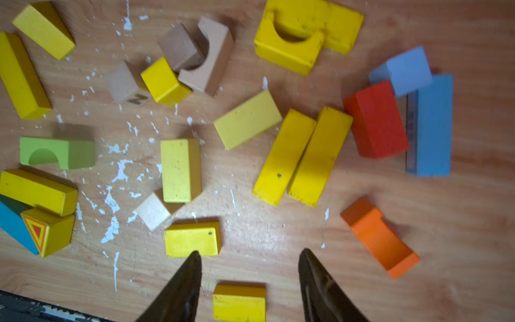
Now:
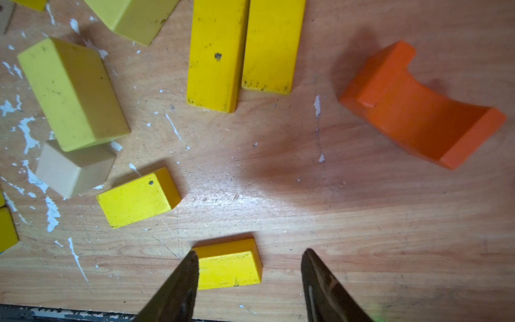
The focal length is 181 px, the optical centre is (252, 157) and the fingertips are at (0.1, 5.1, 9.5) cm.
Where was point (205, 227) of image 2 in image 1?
[232, 271]
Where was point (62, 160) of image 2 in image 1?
[160, 206]
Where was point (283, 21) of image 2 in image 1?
[320, 171]
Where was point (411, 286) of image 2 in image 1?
out of view
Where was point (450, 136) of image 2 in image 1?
[394, 260]
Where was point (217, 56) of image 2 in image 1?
[278, 175]
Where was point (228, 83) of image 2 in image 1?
[280, 191]
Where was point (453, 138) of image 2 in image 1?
[395, 262]
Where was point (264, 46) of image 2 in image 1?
[306, 179]
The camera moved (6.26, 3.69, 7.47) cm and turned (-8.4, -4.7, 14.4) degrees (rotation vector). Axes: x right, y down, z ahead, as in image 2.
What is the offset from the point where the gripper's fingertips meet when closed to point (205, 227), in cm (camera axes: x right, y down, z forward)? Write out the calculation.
In image 1: (232, 271)
Lens distortion: small
Corrected for the turn = (232, 271) rotated by (8.4, 4.7, -14.4) degrees = (271, 237)
Parallax in x = 271 − 205 = 66 px
Pixels from centre = 271 − 252 = 19 px
Depth = (focal length × move right − pixels from centre × move ahead) ÷ parallax = (181 × 6.26 − 19 × 7.47) ÷ 66 = (1133.06 − 141.93) ÷ 66 = 991.13 ÷ 66 = 15.0 cm
Right of the camera ≈ -3.9 cm
Down from the camera ≈ 5.4 cm
From the fingertips = (right, down, depth) − fingertips = (-3.9, 5.4, 15.0) − (0.1, 5.1, 9.5) = (-4.0, 0.3, 5.5) cm
Would the fingertips close on that exact spot? no
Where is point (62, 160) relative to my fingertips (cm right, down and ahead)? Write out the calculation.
In image 1: (160, 206)
Lens distortion: small
Corrected for the turn = (160, 206) rotated by (8.4, 4.7, -14.4) degrees = (191, 195)
Parallax in x = 191 − 62 = 129 px
Pixels from centre = 191 − 252 = -61 px
Depth = (focal length × move right − pixels from centre × move ahead) ÷ parallax = (181 × 6.26 − (-61) × 7.47) ÷ 129 = (1133.06 − (-455.67)) ÷ 129 = 1588.73 ÷ 129 = 12.3 cm
Right of the camera = (x − centre x) × depth ÷ focal length = (62 − 252) × 12.3 ÷ 181 = -12.9 cm
Down from the camera = (y − centre y) × depth ÷ focal length = (160 − 157) × 12.3 ÷ 181 = 0.2 cm
From the fingertips = (right, down, depth) − fingertips = (-12.9, 0.2, 12.3) − (0.1, 5.1, 9.5) = (-13.0, -4.9, 2.8) cm
Would the fingertips close on that exact spot? no
